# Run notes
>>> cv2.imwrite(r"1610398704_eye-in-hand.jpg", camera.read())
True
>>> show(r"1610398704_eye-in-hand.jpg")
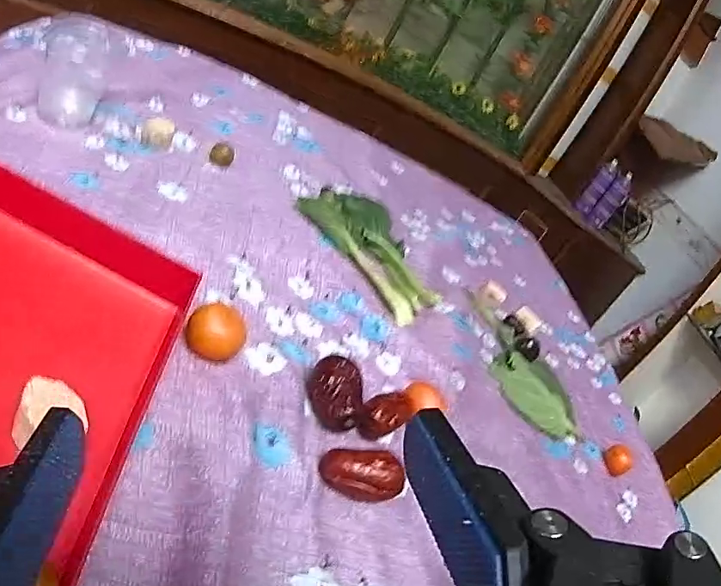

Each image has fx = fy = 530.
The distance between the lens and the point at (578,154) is 67.9 inches.
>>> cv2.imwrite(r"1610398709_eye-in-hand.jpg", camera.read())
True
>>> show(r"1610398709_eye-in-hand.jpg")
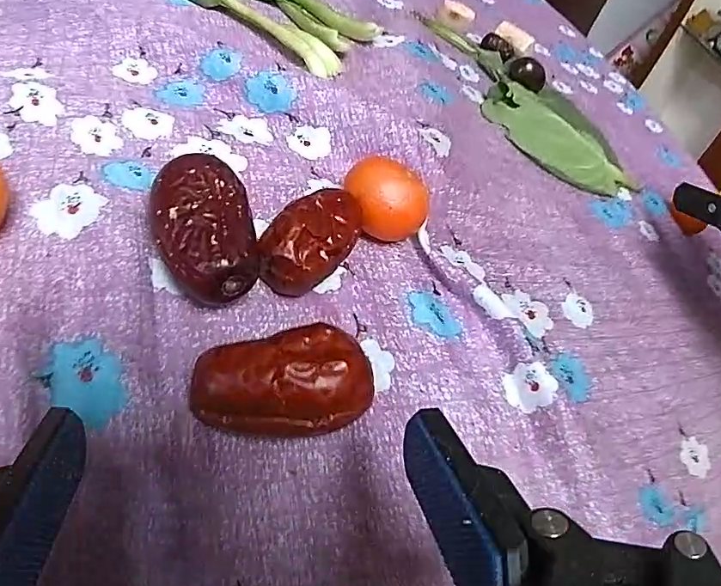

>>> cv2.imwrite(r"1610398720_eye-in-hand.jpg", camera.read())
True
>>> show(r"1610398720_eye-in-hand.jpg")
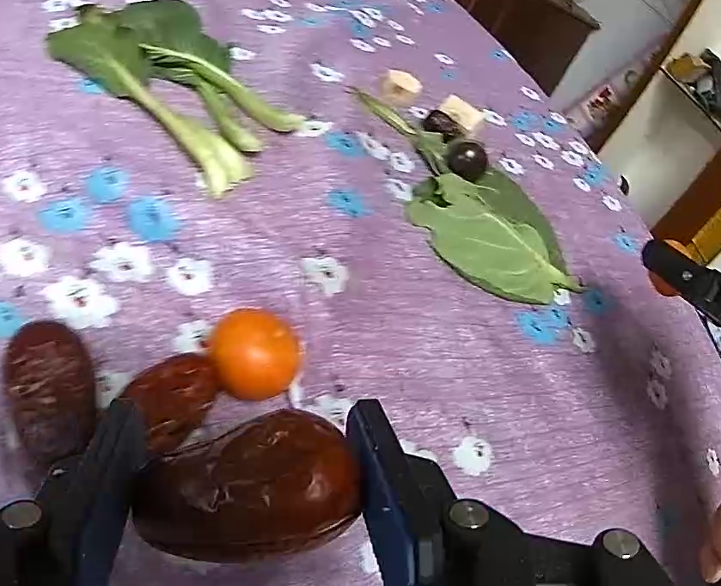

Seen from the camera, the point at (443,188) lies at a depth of 12.2 inches.
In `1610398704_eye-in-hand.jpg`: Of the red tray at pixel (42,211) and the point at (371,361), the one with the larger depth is the point at (371,361).
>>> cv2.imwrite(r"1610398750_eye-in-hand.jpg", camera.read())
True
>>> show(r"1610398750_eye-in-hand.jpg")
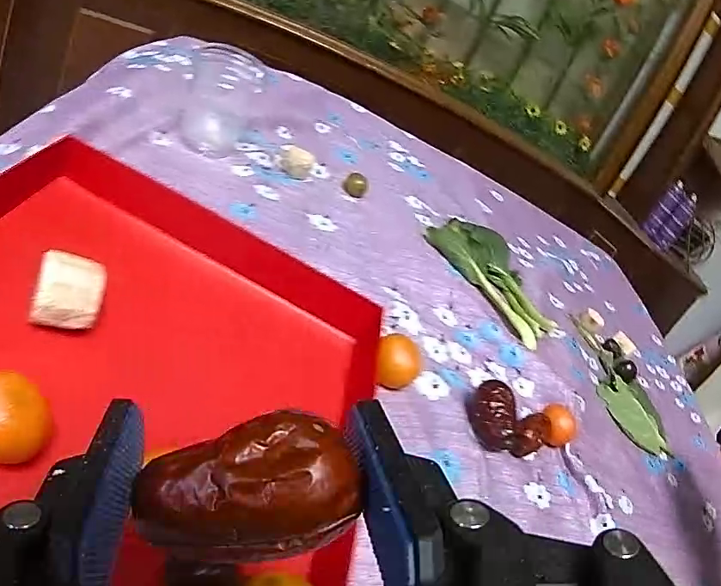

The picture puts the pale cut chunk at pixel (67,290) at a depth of 8.3 inches.
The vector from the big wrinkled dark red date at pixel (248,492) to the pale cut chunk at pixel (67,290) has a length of 6.5 inches.
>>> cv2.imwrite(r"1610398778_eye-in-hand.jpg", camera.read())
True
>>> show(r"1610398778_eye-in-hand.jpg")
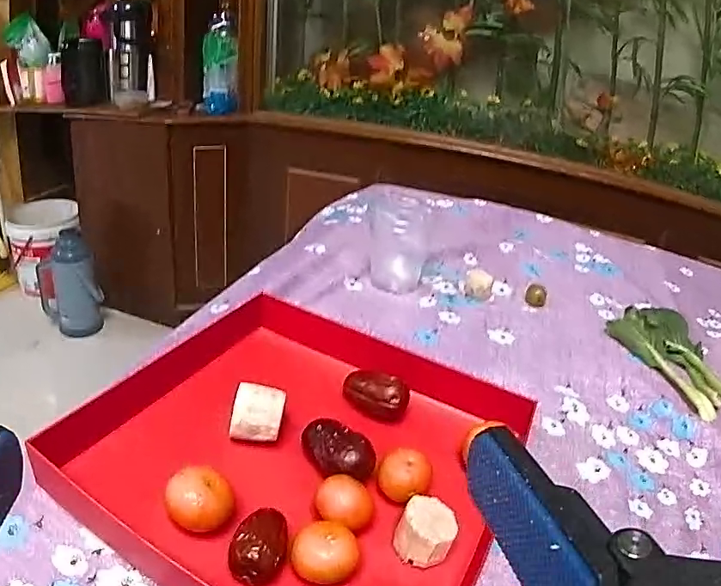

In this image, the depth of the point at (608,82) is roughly 51.1 inches.
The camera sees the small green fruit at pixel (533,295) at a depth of 21.7 inches.
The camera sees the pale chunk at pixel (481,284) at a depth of 21.5 inches.
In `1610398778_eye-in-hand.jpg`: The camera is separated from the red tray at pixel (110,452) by 11.1 inches.
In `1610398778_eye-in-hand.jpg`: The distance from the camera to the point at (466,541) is 11.0 inches.
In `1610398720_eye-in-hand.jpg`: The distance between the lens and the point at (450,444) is 8.6 inches.
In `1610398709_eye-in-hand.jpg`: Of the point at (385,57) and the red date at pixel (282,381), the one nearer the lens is the red date at pixel (282,381).
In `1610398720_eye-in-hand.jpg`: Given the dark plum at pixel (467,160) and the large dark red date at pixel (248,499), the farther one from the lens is the dark plum.
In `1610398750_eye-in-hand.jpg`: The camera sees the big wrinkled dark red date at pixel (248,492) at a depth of 3.7 inches.
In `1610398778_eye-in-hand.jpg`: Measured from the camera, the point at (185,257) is 64.6 inches away.
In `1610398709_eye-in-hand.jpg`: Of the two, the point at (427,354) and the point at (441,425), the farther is the point at (427,354).
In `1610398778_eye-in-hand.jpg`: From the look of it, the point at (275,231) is 65.3 inches from the camera.
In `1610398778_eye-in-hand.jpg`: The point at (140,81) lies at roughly 64.1 inches from the camera.
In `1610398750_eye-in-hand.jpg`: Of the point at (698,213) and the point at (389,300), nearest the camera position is the point at (389,300).
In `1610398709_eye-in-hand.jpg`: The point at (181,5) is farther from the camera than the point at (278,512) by 5.3 inches.
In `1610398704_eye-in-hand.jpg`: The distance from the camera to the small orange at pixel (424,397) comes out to 14.0 inches.
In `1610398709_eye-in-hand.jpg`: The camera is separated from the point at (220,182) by 6.1 inches.
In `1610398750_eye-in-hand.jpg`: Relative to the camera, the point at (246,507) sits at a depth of 3.7 inches.
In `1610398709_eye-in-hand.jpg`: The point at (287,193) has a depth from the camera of 8.0 inches.
